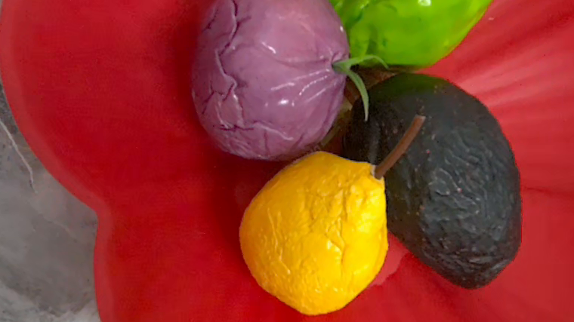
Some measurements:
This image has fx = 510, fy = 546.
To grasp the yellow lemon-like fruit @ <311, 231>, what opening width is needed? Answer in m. 0.054
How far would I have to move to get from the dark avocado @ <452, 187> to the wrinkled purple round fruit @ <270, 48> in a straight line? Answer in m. 0.077
